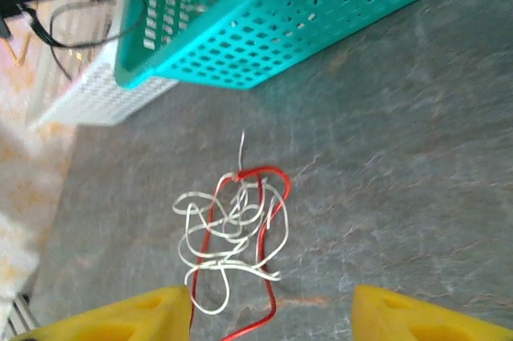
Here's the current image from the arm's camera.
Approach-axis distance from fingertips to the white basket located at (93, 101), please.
32.2 cm
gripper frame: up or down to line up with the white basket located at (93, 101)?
down
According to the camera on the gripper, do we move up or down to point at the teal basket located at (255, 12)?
up
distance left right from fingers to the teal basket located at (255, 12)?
left: 0.9 cm
